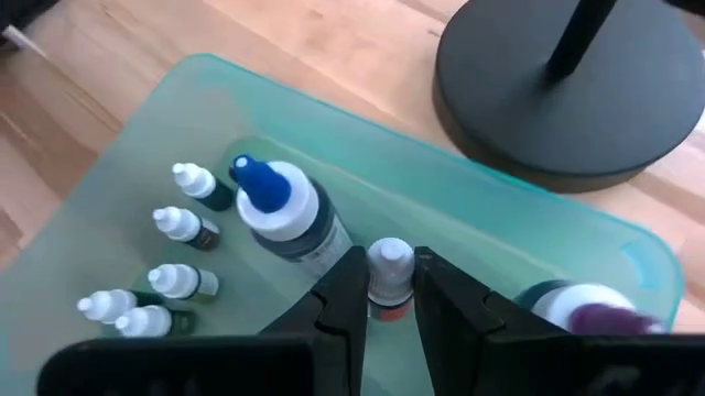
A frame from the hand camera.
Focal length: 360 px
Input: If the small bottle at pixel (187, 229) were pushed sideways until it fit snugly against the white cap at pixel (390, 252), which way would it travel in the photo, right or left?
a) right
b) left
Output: a)
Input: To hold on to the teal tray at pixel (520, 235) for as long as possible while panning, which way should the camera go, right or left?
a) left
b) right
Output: b)
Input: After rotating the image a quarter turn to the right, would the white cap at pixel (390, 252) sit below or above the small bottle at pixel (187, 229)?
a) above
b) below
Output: b)
